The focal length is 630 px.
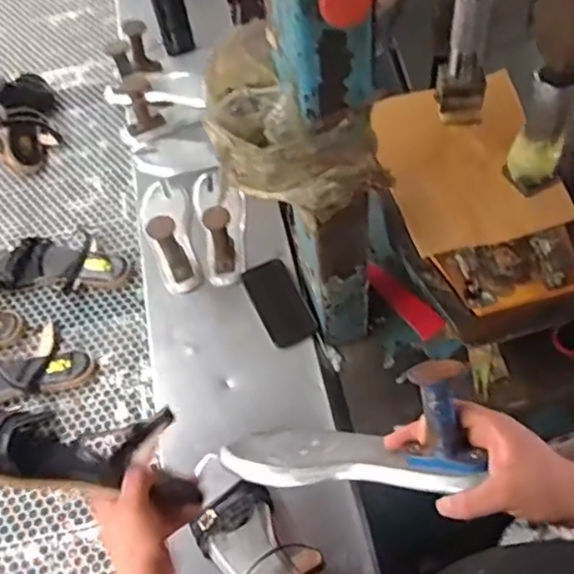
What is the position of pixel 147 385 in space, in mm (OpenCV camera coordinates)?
(-208, 148, 945)

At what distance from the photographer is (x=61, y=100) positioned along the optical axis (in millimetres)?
1325

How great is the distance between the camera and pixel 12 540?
834mm

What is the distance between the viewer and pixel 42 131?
1268 millimetres

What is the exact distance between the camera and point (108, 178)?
120.6cm

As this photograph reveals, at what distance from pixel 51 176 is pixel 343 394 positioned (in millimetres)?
712

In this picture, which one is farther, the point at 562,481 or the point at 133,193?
the point at 133,193

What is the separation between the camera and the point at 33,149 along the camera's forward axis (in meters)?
1.248

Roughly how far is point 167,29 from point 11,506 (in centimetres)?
96.5

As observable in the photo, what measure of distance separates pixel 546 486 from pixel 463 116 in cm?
57.2

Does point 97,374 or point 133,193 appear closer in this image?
point 97,374

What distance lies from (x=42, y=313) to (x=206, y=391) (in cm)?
33.7

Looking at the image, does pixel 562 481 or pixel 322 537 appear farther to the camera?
pixel 322 537

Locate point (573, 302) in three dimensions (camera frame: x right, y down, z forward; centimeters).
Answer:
(41.3, 2.2, 87.5)

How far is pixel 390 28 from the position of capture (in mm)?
2017

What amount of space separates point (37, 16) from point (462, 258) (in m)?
1.245

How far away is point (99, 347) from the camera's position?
3.277 ft

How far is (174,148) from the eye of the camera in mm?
1190

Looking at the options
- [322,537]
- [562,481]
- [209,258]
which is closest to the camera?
[562,481]

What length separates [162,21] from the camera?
4.366 feet

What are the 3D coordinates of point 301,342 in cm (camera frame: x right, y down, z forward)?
(2.2, 8.4, 93.4)

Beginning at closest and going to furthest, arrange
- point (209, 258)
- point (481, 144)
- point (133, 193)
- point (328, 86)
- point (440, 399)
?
point (440, 399) < point (328, 86) < point (481, 144) < point (209, 258) < point (133, 193)

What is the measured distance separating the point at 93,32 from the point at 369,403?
1.087 metres
